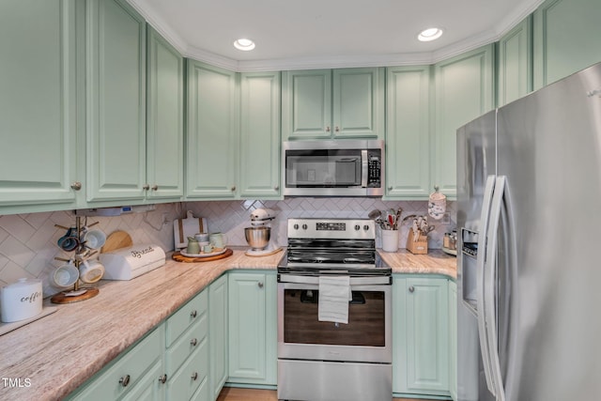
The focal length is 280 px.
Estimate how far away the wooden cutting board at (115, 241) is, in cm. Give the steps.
Edge pixels: (101, 250), (133, 241)
True size ~ 20.9 cm
Size in pixels = sqrt((133 - 101)**2 + (250 - 241)**2) = 33 px
Distance from the camera = focal length * true size / size in pixels = 280 * 20.9 / 33 = 177.3 cm
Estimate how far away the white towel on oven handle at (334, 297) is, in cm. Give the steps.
Edge pixels: (335, 276), (335, 323)
True size ~ 30.2 cm
Size in pixels = 323 - 276 = 47 px
Distance from the camera = focal length * true size / size in pixels = 280 * 30.2 / 47 = 179.9 cm
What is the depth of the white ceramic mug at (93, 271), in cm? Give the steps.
Edge pixels: (79, 270), (104, 270)
True size ~ 12.5 cm
Size in pixels = 104 - 79 = 25 px
Distance from the camera = focal length * true size / size in pixels = 280 * 12.5 / 25 = 140.0 cm
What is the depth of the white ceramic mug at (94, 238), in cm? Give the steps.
Edge pixels: (83, 238), (106, 238)
True size ~ 11.1 cm
Size in pixels = 106 - 83 = 23 px
Distance from the camera = focal length * true size / size in pixels = 280 * 11.1 / 23 = 135.1 cm
